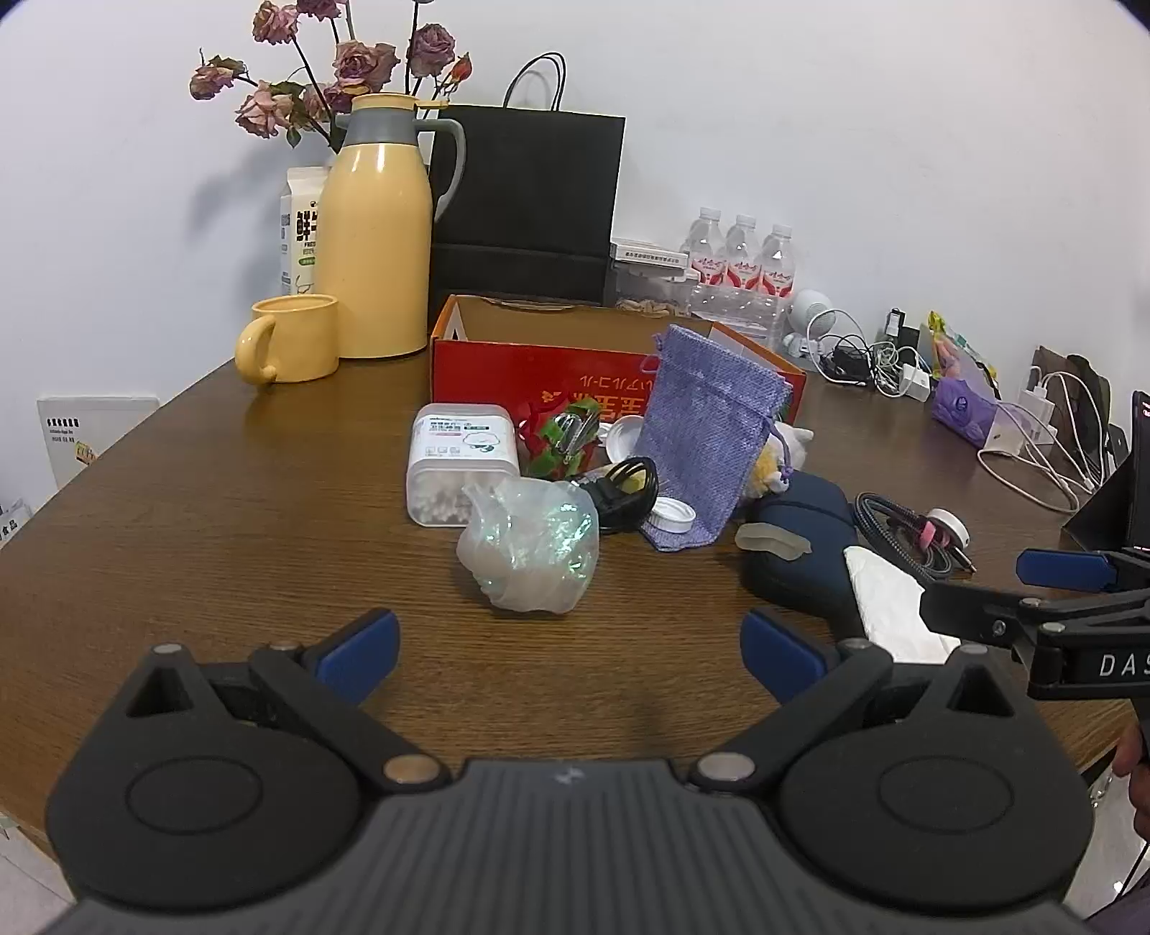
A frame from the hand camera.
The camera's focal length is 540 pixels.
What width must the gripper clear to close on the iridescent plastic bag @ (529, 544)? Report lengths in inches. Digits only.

2.4

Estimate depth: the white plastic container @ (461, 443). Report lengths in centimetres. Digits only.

30.2

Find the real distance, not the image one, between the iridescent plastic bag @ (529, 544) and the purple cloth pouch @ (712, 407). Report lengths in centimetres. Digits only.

15.9

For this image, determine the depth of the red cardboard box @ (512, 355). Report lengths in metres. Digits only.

0.405

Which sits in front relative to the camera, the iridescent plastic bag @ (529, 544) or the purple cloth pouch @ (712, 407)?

iridescent plastic bag

